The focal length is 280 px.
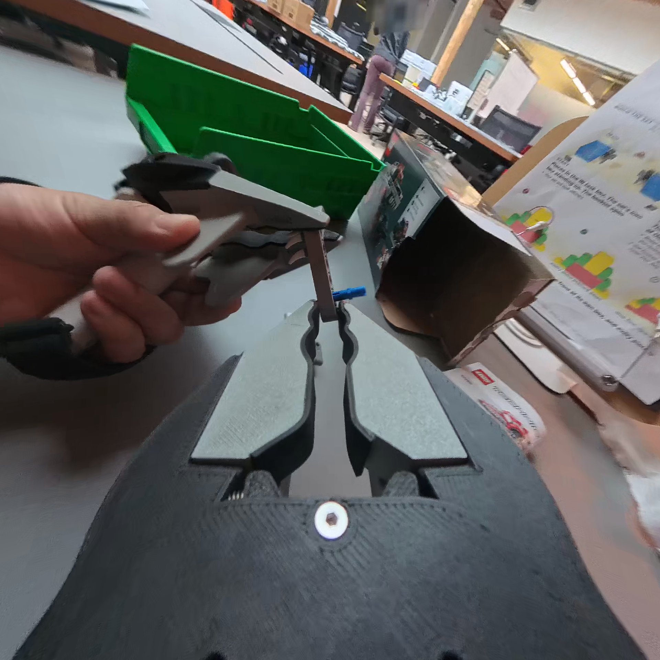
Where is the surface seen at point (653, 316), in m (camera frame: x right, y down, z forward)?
(0.355, -0.015, 0.303)

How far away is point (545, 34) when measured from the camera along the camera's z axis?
4.990 meters

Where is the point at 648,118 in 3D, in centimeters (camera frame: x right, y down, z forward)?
(36.9, -24.5, 32.1)

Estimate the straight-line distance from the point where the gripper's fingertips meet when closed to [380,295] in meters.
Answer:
0.237

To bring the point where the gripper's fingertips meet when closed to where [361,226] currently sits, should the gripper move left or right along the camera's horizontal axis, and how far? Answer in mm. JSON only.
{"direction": "right", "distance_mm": 57}

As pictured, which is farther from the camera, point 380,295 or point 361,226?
point 361,226

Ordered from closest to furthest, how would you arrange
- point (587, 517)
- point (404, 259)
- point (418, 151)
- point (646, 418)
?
1. point (587, 517)
2. point (646, 418)
3. point (418, 151)
4. point (404, 259)

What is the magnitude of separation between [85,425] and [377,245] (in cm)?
37.0

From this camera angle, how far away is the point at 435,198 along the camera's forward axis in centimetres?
29.0

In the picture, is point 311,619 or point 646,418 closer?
point 311,619

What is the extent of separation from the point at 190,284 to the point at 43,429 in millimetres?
115

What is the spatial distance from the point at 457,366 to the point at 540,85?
721.8 centimetres

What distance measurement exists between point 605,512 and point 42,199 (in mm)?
498

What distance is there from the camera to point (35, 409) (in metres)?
0.162

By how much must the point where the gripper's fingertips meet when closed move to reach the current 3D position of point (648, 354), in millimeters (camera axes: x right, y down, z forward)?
(347, 41, 148)

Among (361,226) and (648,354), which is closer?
(648,354)

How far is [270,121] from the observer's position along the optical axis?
1.555 feet

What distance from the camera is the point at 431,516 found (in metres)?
0.050

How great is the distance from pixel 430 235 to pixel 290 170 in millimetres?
217

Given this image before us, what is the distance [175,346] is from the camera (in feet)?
0.725

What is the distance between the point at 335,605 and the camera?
1.59 inches

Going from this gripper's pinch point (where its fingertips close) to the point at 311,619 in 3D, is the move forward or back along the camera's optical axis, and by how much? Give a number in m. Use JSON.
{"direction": "back", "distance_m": 0.114}

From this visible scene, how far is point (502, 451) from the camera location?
0.066 meters

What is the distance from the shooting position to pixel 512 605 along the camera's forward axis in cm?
4.1

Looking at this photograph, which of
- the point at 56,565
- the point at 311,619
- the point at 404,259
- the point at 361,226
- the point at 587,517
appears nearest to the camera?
the point at 311,619

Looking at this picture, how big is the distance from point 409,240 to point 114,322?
0.417m

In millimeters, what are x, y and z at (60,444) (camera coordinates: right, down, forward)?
(-152, 65, 156)
